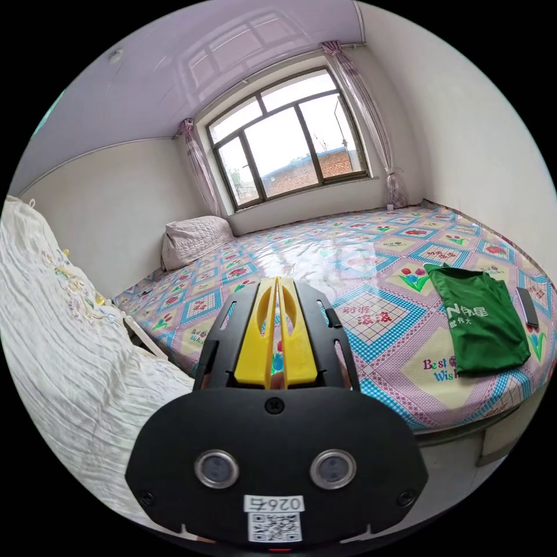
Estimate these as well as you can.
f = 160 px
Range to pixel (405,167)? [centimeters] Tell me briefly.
Along the camera's viewing axis, pixel (405,167) is 125.9 cm out.

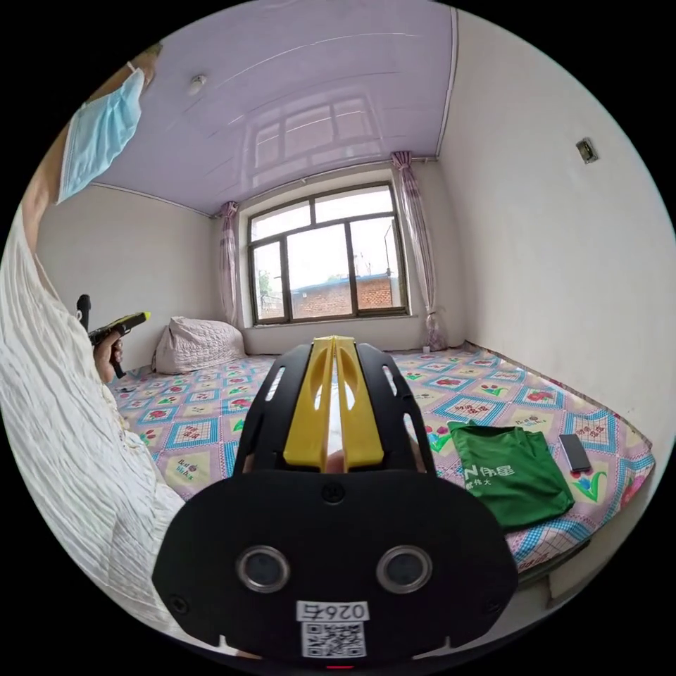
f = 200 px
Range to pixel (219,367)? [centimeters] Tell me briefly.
Along the camera's viewing axis, pixel (219,367) is 205.9 cm out.

